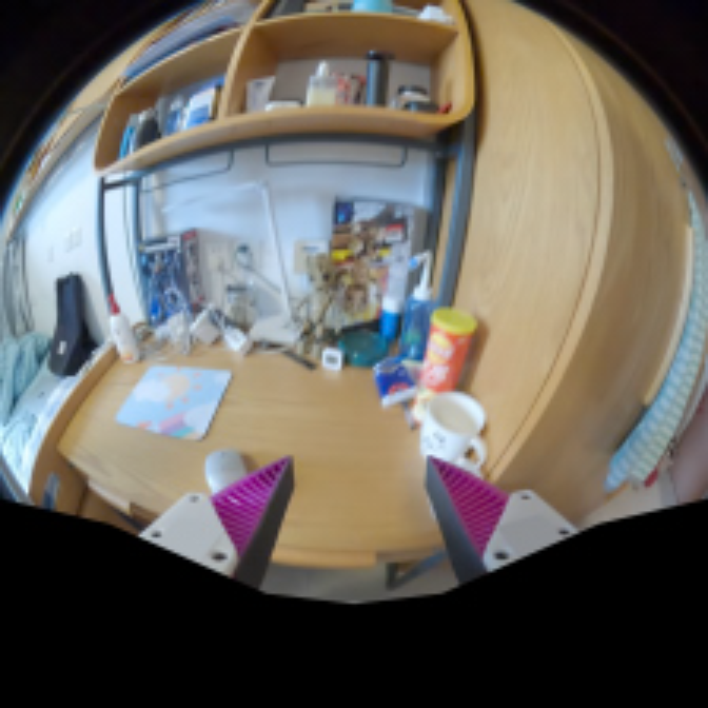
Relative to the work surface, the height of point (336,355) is 3.5 centimeters.
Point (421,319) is 12.5 centimeters above the work surface.
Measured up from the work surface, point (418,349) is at 4.0 centimeters.
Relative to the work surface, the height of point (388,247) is 25.4 centimeters.
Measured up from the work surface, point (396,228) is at 30.4 centimeters.
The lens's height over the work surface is 37.9 centimeters.
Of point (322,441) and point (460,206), point (460,206) is higher.
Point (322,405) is 0.0 centimeters above the work surface.
